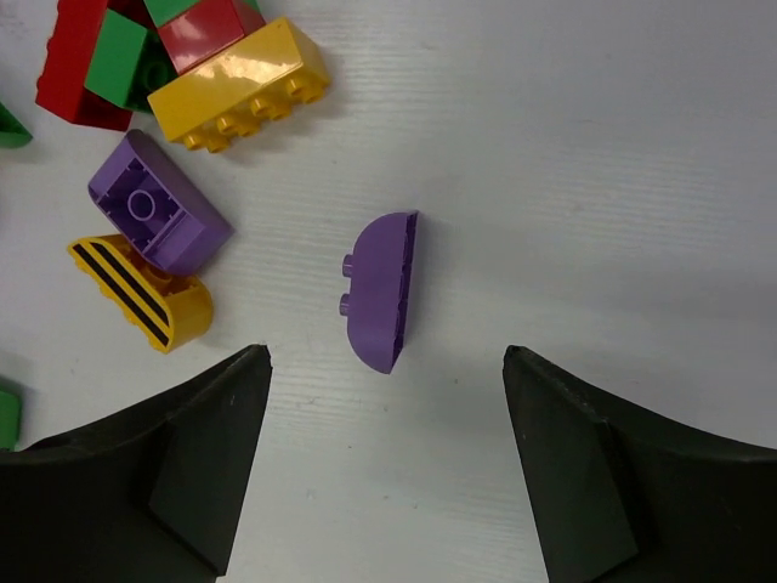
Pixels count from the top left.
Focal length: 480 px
in the photo, does the purple brick at x=141, y=191 have to go down or up to get to the green brick at x=130, y=66?
Answer:
up
keeping the gripper still, which horizontal direction in the frame should the purple brick at x=141, y=191 go to line up with it?
Answer:
right
Judging by the picture, is the gripper right of the green brick at x=130, y=66 or left of it?
Answer:
right
